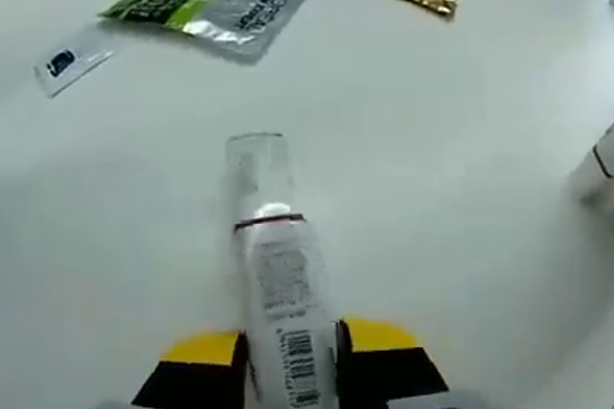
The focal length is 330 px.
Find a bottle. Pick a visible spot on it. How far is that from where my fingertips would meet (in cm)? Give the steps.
Where the fingertips would meet: pixel (265, 300), depth ≈ 12.4 cm
Bottle: pixel (283, 306), depth ≈ 9.9 cm
Forward = object depth − fingertip depth = 9.9 − 12.4 = -2.5 cm
Right of the fingertips ≈ 0.6 cm
Down from the fingertips ≈ -0.8 cm
Distance = √(forward² + right² + down²) = √((-2.5)² + 0.6² + (-0.8)²) = 2.7 cm
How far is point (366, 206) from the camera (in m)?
0.153
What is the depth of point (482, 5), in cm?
26.7
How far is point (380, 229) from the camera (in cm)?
14.7
